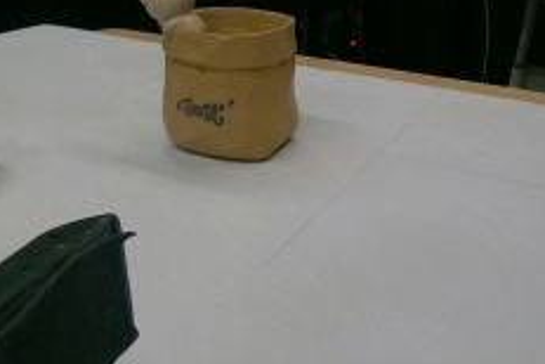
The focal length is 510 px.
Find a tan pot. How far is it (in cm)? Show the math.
Position in the image: (232, 114)
Opposite edges: (166, 83), (291, 83)
Size in the image = 291 - 166 = 125 px
True size ~ 7.4 cm
Depth = focal length * true size / size in the image = 510 * 7.4 / 125 = 30.2 cm
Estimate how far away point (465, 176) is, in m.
0.306
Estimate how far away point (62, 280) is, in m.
0.070
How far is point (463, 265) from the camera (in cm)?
23.0
